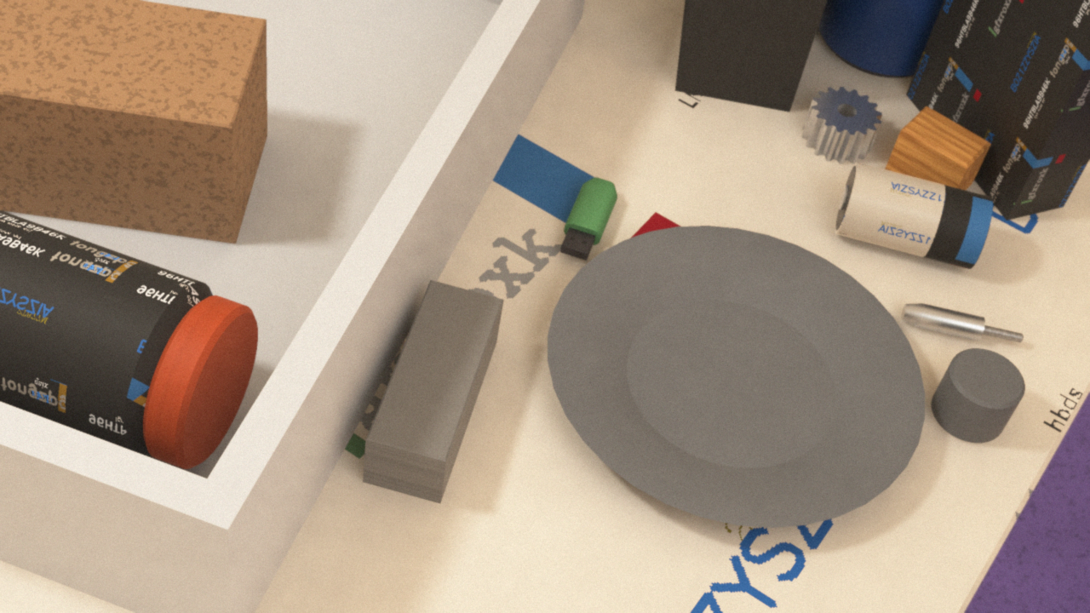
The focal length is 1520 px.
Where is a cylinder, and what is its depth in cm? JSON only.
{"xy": [978, 395], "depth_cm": 59.4}
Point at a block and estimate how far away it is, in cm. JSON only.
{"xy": [433, 392], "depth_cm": 55.7}
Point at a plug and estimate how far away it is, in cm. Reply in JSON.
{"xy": [953, 323], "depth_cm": 64.1}
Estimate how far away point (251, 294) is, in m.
0.61
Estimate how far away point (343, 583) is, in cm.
53.2
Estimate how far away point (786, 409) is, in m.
0.60
